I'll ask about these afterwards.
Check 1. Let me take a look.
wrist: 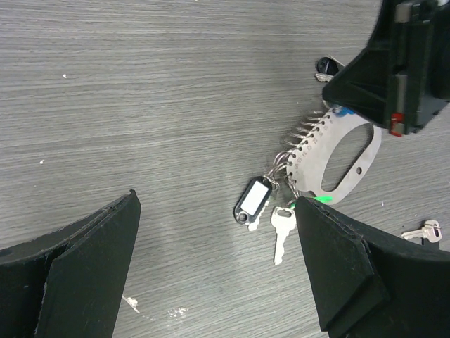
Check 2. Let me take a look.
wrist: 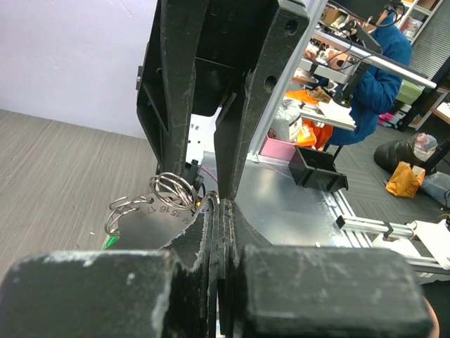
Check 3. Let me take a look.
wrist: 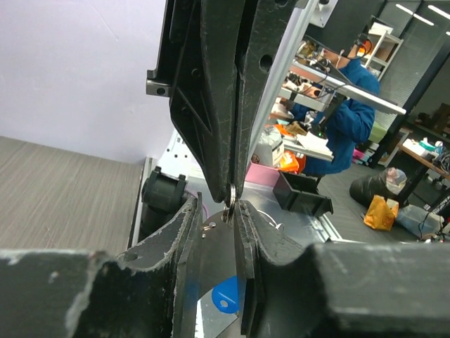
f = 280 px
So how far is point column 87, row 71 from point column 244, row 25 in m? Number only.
0.663
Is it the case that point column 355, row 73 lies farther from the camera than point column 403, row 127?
No.
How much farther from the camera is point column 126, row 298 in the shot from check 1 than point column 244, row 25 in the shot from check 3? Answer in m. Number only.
0.062
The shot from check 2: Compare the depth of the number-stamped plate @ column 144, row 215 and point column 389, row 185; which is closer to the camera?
number-stamped plate @ column 144, row 215
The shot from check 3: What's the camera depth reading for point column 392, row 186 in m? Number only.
2.898
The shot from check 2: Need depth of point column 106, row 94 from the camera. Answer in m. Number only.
0.745
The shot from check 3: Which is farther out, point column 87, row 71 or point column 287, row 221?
point column 287, row 221
